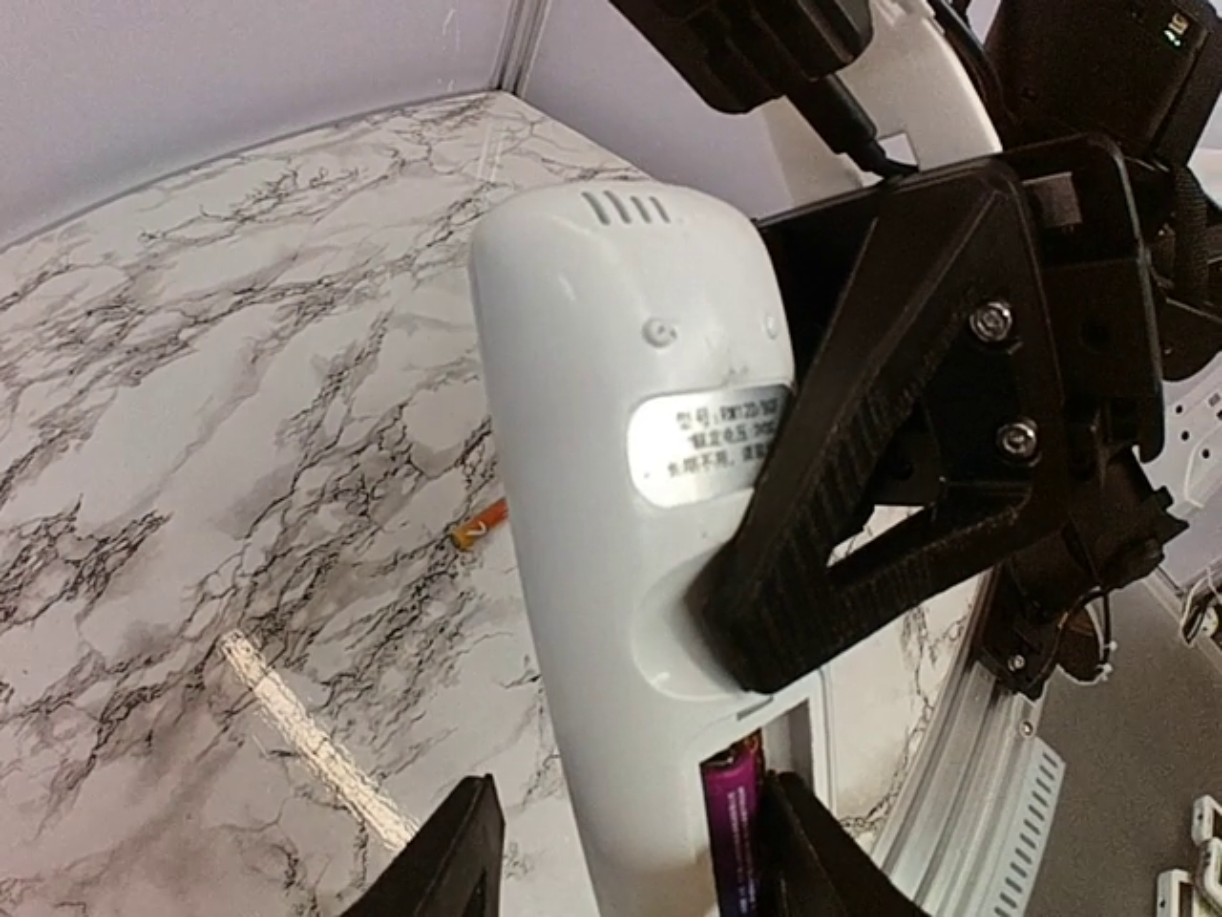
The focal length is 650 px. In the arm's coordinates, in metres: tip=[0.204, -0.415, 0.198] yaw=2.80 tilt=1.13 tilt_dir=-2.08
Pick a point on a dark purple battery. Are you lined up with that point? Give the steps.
Dark purple battery: pixel (732, 774)
Spot straight below the gripper: (629, 807)
Offset right in the image: about 0.007 m
Offset up in the image: about 0.001 m
Image right, in the arm's axes = (cos(yaw), sin(yaw)) = (cos(2.80), sin(2.80)) = (-0.942, 0.335)
Image up, in the arm's axes = (-sin(yaw), cos(yaw)) = (-0.335, -0.942)
Move = offset right * image right + offset up * image up = 0.007 * (-0.942, 0.335) + 0.001 * (-0.335, -0.942) = (-0.007, 0.001) m
Target = tip + move = (0.204, -0.415) + (-0.007, 0.001) = (0.197, -0.414) m
Distance to move = sqrt((-0.007)^2 + 0.001^2) = 0.007 m
Lined up (within 0.02 m)? 0.007 < 0.02, so yes
